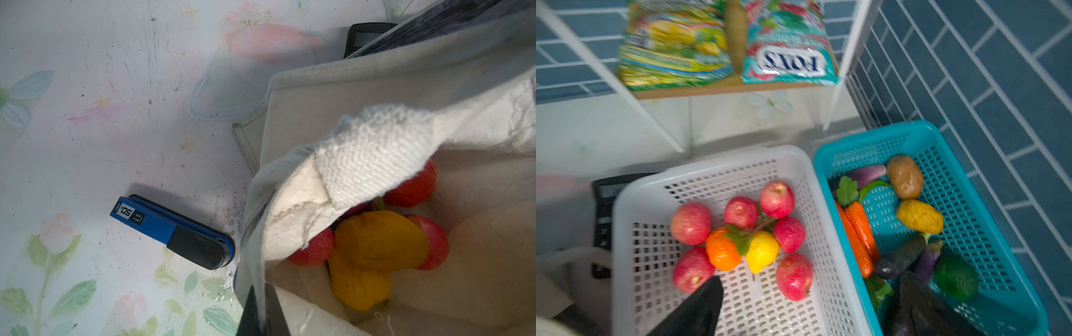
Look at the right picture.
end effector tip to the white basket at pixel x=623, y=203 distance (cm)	28.4
